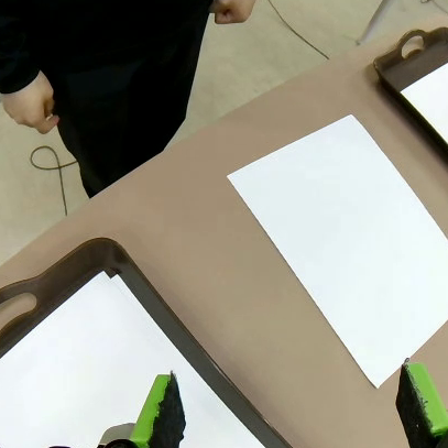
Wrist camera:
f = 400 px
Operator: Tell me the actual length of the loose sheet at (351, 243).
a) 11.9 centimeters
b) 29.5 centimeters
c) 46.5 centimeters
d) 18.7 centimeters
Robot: b) 29.5 centimeters
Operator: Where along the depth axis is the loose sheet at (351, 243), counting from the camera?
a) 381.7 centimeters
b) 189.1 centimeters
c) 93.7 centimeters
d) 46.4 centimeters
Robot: d) 46.4 centimeters
